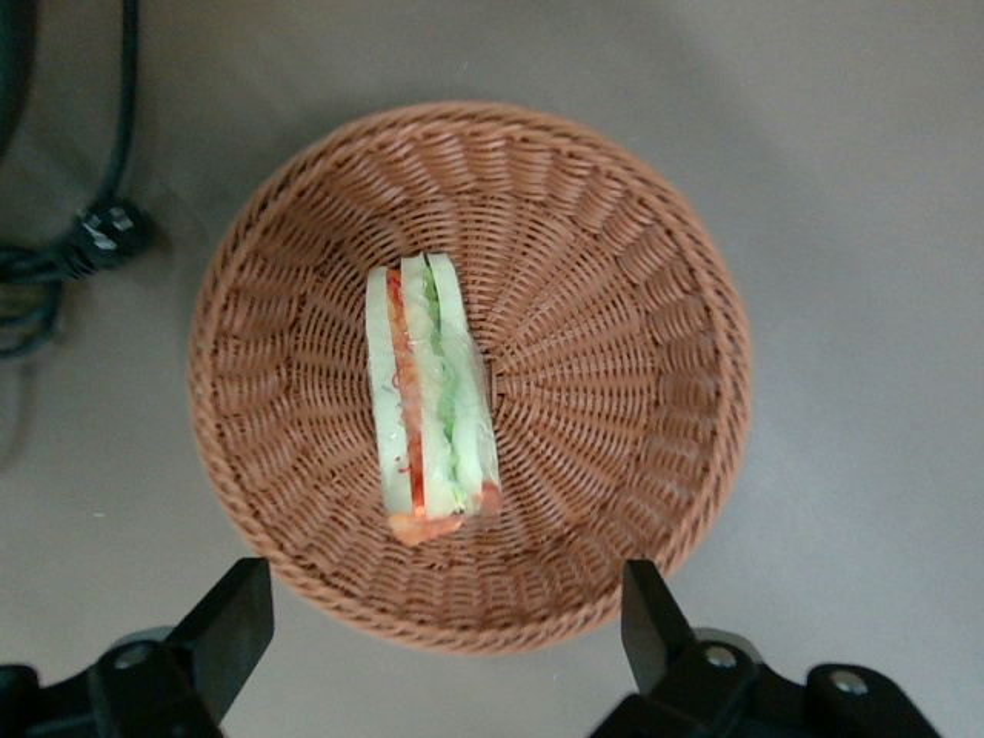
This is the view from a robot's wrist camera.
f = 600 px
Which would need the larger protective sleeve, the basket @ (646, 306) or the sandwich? the basket
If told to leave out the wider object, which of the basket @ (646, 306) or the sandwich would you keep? the sandwich
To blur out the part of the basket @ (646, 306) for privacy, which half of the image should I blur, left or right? right
